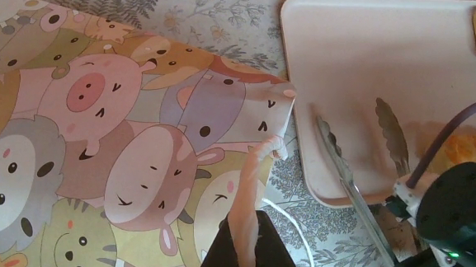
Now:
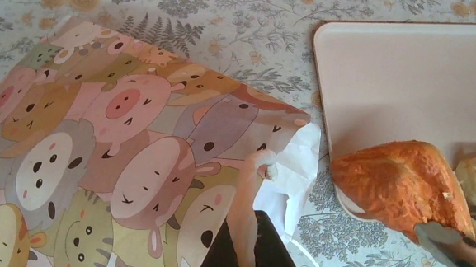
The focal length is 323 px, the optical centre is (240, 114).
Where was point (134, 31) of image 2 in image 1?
[76, 2]
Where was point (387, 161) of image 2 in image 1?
moved
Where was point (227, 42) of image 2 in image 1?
[185, 15]
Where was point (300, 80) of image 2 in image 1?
[266, 58]
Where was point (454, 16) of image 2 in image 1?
out of view
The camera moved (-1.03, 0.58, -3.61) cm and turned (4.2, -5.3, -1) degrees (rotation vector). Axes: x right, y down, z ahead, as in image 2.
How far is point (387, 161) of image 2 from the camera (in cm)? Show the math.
Same point in image 1: it moved, so can't triangulate
Depth ≈ 32.3 cm
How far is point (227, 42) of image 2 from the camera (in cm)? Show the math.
Same point in image 1: (185, 15)
Lens distortion: small
With the camera's turn undone = (185, 15) rotated by (-4.2, 5.3, 1) degrees = (218, 41)
Parallax in x = 218 - 227 = -9 px, too small to triangulate
Depth ≈ 44.0 cm
